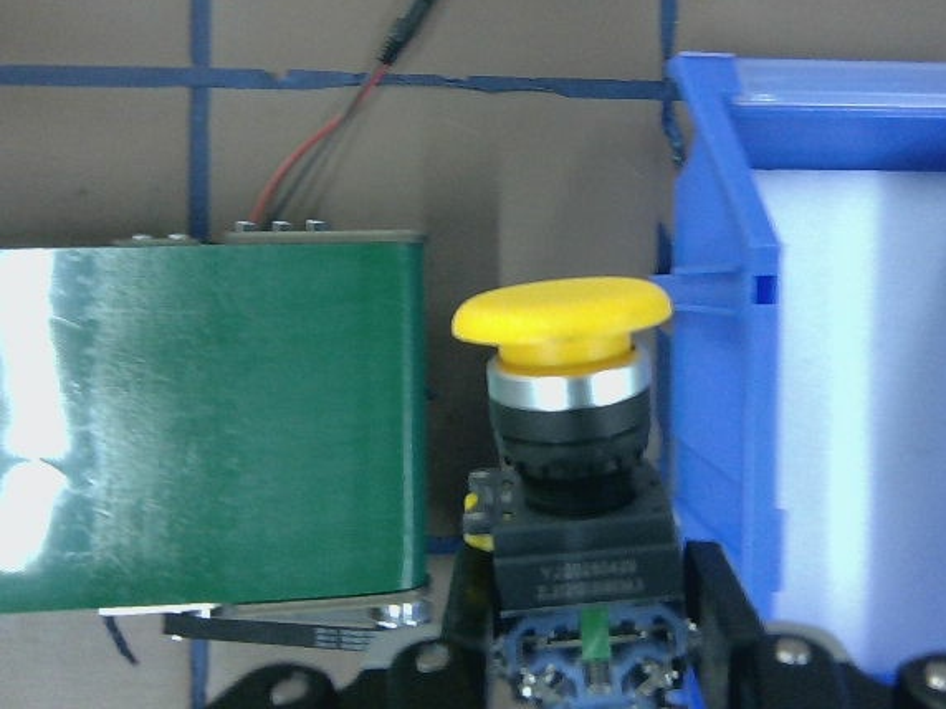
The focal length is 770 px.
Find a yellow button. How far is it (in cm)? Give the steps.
Pixel: (559, 324)
Endpoints: (455, 334), (666, 318)
Size in pixels = √((666 − 455)² + (334 − 318)²) = 212 px
Actual size ≈ 3.9 cm
Depth = focal length × actual size / size in pixels = 770 × 3.9 / 212 = 14.2 cm
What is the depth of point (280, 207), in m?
0.382
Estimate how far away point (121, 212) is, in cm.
37.3
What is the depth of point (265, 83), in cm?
37.6
